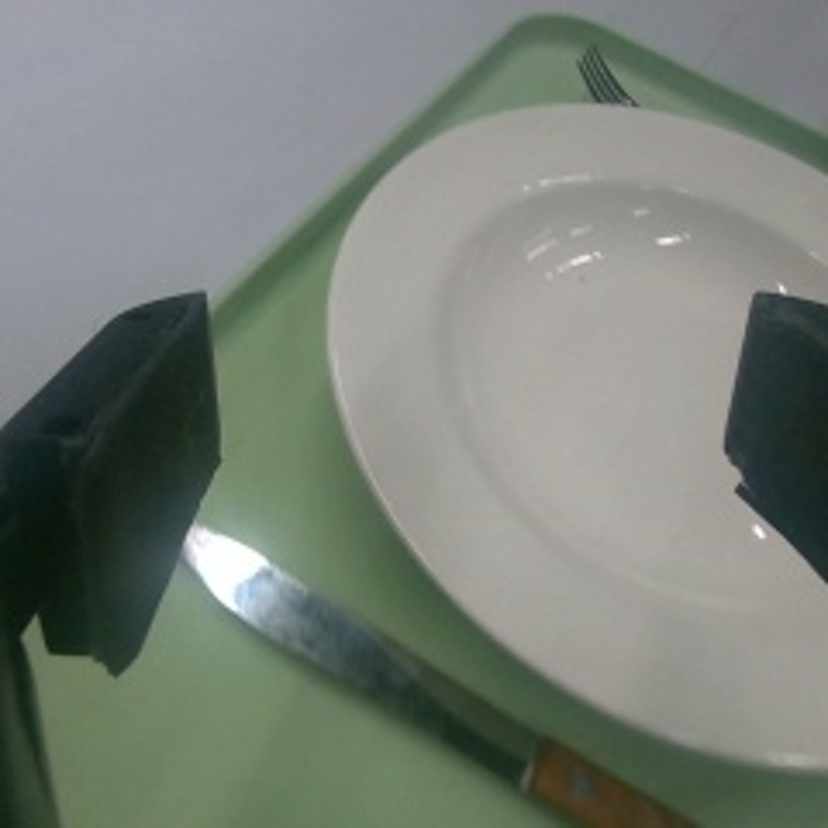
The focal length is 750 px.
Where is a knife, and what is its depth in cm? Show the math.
Pixel: (288, 612)
Edges: (413, 723), (443, 674)
Apparent size = √((443 - 413)² + (723 - 674)²) = 57 px
Real size ≈ 1.3 cm
Depth = focal length · real size / apparent size = 750 · 1.3 / 57 = 17.1 cm
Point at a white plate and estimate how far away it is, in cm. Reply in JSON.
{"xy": [567, 243], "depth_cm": 25.5}
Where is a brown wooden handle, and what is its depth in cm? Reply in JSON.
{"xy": [567, 784], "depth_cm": 16.4}
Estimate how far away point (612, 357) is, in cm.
24.6
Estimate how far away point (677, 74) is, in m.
0.331
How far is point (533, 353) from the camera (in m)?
0.240
